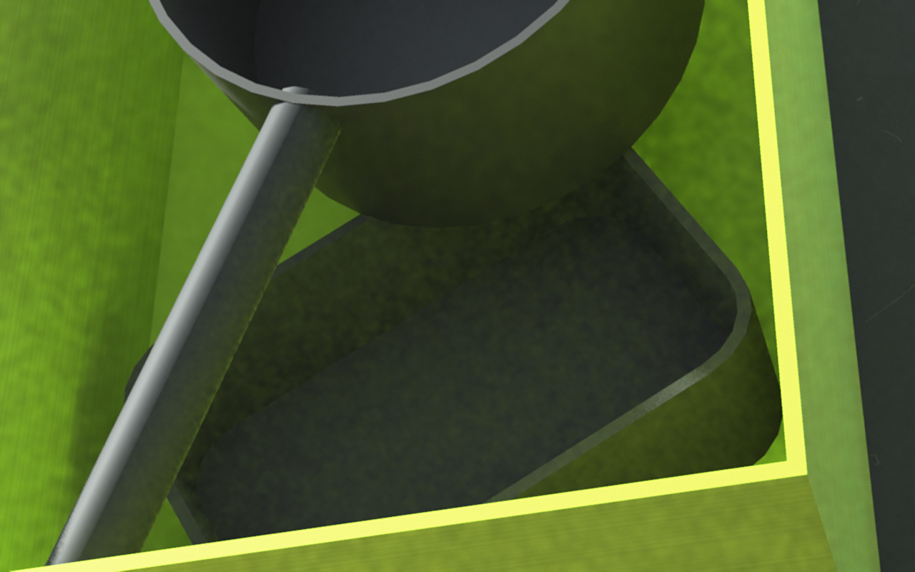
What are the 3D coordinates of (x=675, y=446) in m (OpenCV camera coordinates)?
(0.068, 0.050, 0.718)

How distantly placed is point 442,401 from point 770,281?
120mm

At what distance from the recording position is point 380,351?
81.4 cm

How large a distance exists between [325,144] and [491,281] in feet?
0.467

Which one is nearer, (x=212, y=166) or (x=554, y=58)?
(x=554, y=58)

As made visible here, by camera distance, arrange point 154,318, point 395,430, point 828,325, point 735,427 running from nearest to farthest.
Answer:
point 828,325 → point 735,427 → point 395,430 → point 154,318

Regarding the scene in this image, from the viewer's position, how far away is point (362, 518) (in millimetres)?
774

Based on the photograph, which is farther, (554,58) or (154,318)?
(154,318)

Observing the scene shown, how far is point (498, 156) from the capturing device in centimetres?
72.5

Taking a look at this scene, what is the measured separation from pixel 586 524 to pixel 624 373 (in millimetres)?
220

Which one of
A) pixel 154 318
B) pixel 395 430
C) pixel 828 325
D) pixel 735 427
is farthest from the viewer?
pixel 154 318

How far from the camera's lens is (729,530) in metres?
0.563

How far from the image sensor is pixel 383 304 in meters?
0.810

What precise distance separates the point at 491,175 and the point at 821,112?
5.03 inches

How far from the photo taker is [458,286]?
0.822 meters

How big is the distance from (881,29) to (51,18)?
11.79 inches

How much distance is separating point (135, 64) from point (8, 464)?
0.711 feet

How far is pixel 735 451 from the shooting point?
0.736 metres

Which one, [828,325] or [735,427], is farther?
[735,427]

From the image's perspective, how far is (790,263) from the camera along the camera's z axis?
58.9cm

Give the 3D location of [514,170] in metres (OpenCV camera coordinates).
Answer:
(0.018, -0.037, 0.736)

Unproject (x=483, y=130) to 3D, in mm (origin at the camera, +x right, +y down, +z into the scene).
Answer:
(8, -48, 708)

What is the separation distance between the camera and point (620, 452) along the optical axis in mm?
706
